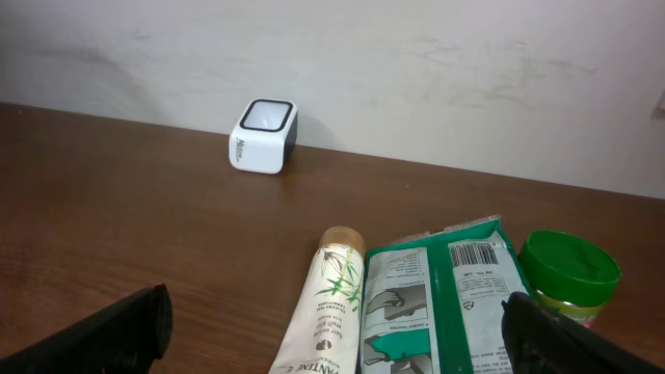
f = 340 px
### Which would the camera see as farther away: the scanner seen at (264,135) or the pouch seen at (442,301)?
The scanner

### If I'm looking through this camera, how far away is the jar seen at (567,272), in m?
0.252 meters

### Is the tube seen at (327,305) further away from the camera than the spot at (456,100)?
No

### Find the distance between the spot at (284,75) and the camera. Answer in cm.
61.4 centimeters

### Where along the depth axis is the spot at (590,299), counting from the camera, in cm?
24.8 centimeters

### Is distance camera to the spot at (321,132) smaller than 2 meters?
Yes

